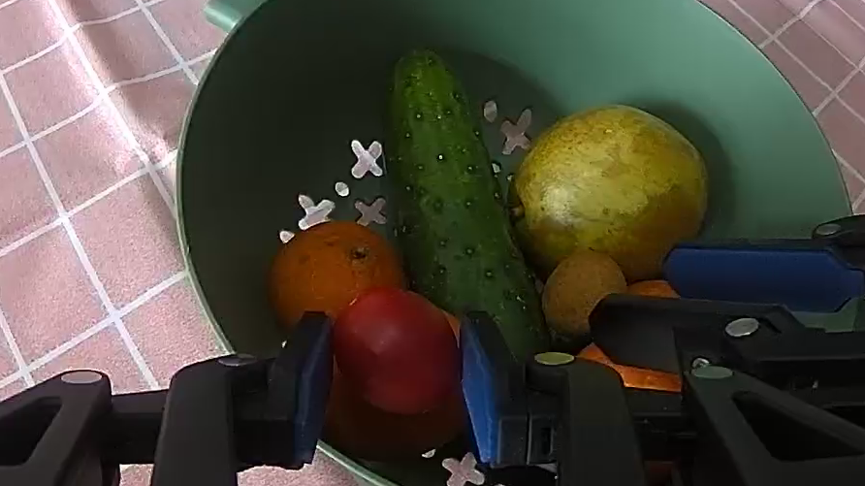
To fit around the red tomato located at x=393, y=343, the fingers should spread 2.8 cm.
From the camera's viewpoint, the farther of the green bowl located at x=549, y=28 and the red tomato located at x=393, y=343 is the green bowl.
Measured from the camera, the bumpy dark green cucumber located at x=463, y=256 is 21.7 cm away.
